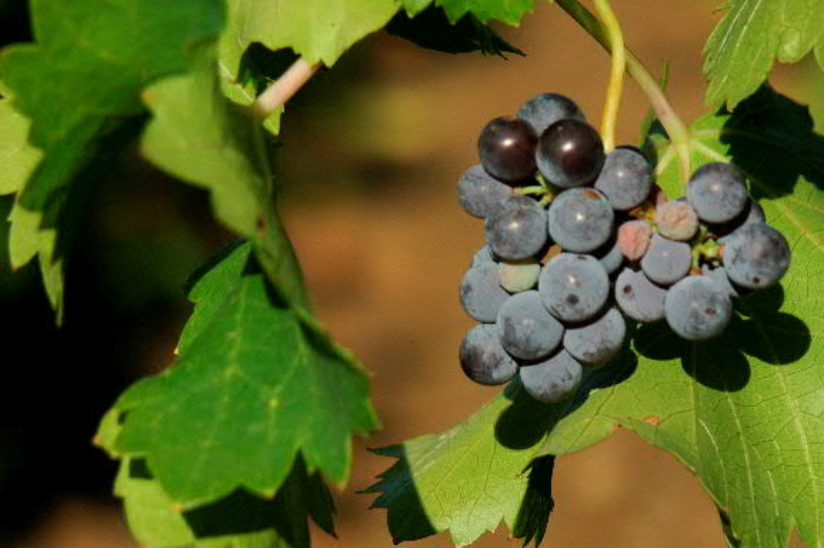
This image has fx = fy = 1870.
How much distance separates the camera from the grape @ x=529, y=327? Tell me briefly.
Relative to the camera, the grape @ x=529, y=327 sits at a depth of 15.3in.

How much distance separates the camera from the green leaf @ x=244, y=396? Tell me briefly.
Relative to the camera, the green leaf @ x=244, y=396 sits at a depth of 14.4in.

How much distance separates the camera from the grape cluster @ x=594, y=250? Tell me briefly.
Relative to the camera, the grape cluster @ x=594, y=250 sits at a depth of 15.1in.

